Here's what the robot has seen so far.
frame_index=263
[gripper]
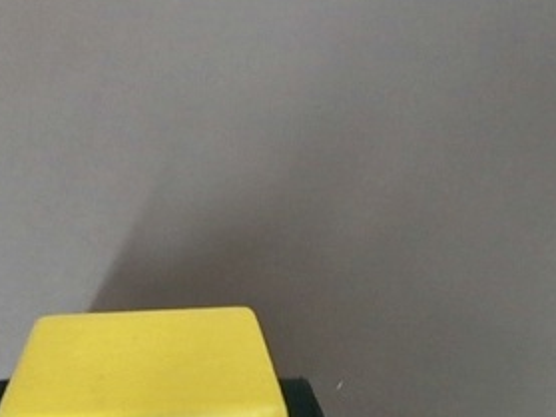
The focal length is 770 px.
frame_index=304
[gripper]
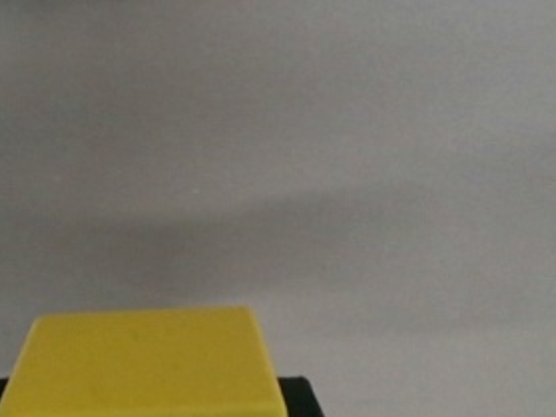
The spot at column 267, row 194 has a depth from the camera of 9.3 inches.
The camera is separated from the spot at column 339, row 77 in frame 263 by 21.0 inches.
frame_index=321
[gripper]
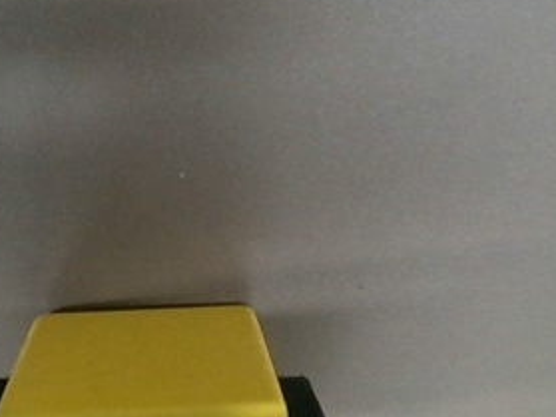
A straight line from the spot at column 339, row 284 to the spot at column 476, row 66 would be 2.2 inches long.
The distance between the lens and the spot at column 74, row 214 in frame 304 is 9.1 inches.
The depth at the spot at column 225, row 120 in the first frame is 21.2 inches.
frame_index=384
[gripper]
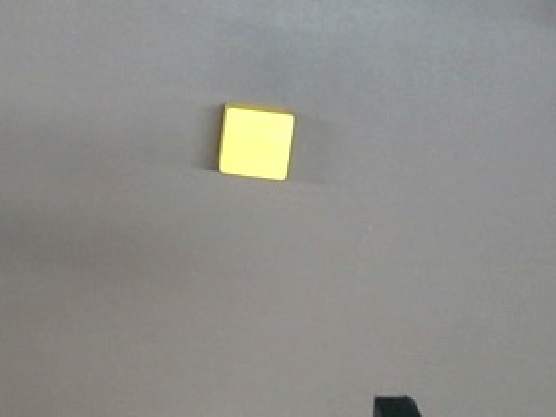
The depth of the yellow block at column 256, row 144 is 22.4 inches.
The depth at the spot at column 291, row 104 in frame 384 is 24.2 inches.
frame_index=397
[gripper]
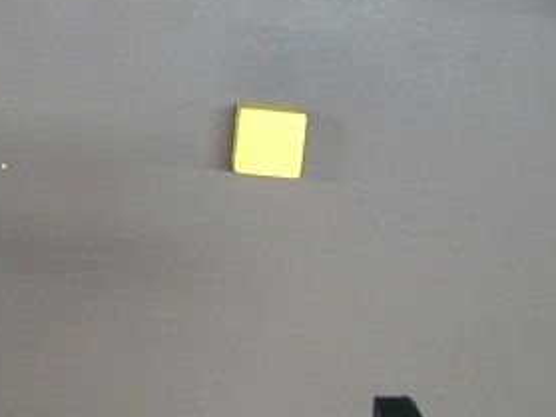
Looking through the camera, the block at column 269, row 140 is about 22.7 inches away.
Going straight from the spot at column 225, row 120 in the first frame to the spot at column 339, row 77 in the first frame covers 3.3 inches.
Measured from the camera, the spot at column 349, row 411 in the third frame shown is 7.4 inches away.
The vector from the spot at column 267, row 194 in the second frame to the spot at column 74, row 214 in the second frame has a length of 2.3 inches.
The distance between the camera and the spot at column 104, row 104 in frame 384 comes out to 23.6 inches.
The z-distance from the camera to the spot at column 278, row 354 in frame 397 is 26.0 inches.
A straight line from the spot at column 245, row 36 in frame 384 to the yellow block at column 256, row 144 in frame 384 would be 3.7 inches long.
